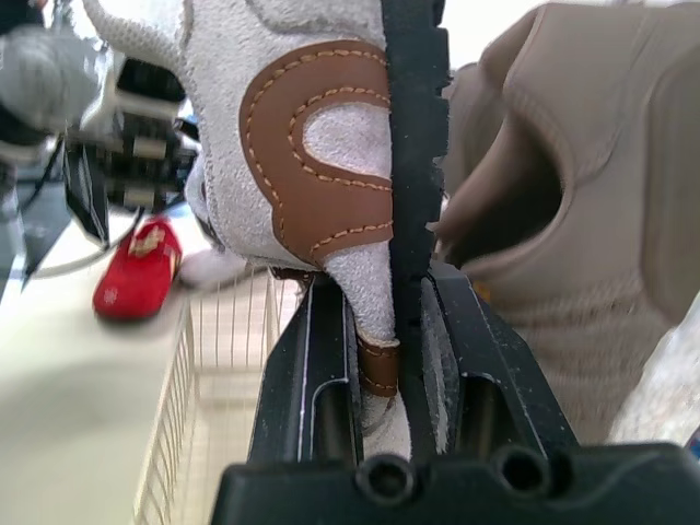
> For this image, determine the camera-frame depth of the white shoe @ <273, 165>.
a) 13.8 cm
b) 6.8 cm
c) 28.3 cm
b
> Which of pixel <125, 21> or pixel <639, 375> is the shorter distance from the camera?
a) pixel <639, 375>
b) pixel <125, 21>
b
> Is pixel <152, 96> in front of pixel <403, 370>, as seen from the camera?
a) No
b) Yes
a
